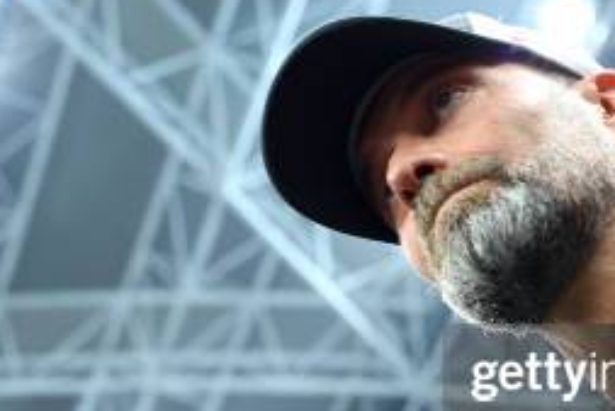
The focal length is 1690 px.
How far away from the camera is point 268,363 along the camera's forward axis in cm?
1276

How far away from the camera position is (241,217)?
42.4 ft

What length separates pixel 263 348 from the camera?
13375mm

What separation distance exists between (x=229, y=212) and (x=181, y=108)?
120cm

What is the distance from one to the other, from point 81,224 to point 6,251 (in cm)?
64

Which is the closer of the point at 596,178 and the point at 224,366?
the point at 596,178

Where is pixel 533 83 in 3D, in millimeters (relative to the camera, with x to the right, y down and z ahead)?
(271, -146, 2037)

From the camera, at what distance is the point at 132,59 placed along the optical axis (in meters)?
12.2

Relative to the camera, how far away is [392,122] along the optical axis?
7.05 feet

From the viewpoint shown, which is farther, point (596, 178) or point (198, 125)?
point (198, 125)

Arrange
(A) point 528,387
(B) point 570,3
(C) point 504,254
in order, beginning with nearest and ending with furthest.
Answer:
(C) point 504,254
(A) point 528,387
(B) point 570,3

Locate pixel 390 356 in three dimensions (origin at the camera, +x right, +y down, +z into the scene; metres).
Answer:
(0.60, 1.10, 12.37)

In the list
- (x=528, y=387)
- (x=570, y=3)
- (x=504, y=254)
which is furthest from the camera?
(x=570, y=3)

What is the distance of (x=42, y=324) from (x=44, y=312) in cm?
12

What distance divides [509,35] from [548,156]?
0.79 feet

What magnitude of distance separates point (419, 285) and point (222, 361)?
5.27 feet

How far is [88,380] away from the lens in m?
12.9

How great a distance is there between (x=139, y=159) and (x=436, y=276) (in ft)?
36.5

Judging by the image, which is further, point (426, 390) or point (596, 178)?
point (426, 390)

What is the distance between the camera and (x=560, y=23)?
11542mm

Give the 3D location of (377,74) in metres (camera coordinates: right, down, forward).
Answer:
(0.09, -0.17, 2.16)

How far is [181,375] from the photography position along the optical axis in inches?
508

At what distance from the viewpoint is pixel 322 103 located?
2205 millimetres
